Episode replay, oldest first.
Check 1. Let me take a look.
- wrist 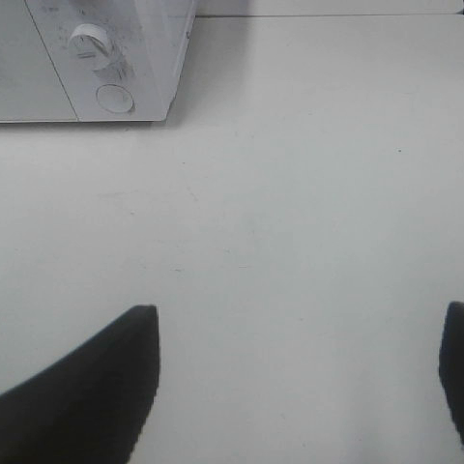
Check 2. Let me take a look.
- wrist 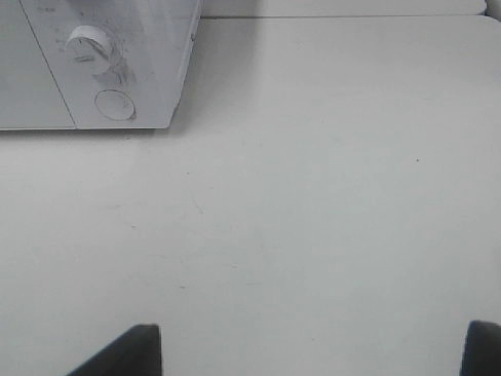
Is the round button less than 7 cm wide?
Yes

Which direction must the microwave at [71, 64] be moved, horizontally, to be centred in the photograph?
right

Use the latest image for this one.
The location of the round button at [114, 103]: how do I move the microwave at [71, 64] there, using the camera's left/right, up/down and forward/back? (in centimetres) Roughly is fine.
right by 3; down by 3; forward by 3

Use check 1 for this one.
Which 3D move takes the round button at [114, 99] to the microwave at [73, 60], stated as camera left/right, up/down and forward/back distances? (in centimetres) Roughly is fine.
left by 2; up by 3; back by 3

